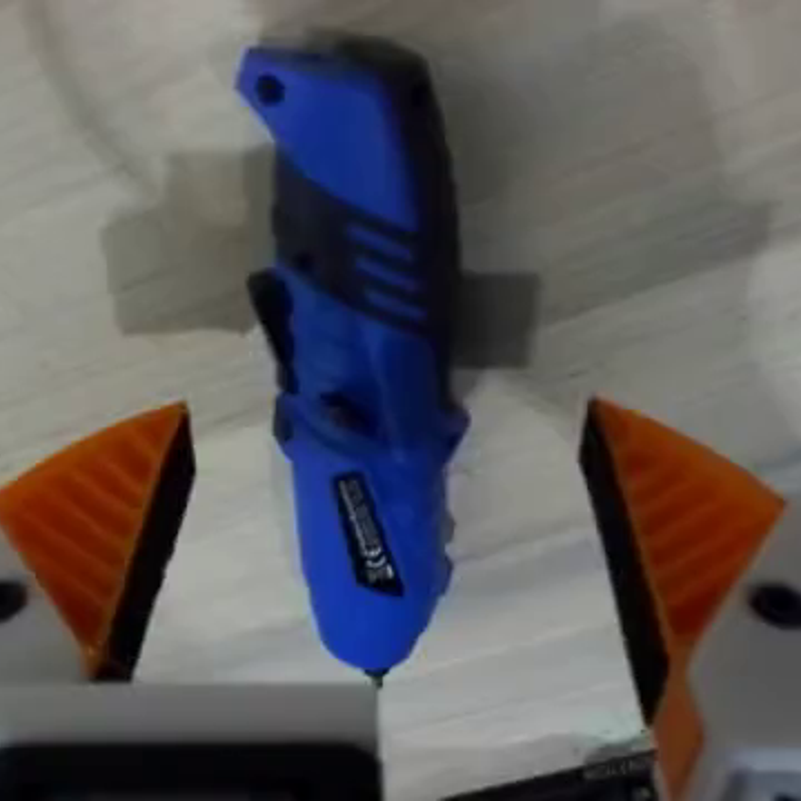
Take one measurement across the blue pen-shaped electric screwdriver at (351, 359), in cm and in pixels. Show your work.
True size: about 4.6 cm
Edge pixels: (276, 363), (450, 354)
Size in pixels = sqrt((450 - 276)^2 + (363 - 354)^2) = 174 px
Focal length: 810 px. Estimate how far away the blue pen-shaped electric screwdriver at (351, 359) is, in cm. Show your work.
Depth = focal length * true size / size in pixels = 810 * 4.6 / 174 = 21.4 cm
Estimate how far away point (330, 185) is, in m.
0.187
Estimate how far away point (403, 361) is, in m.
0.211
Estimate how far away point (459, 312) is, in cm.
24.6
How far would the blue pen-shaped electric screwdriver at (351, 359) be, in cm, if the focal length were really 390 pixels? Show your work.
Depth = focal length * true size / size in pixels = 390 * 4.6 / 174 = 10.3 cm
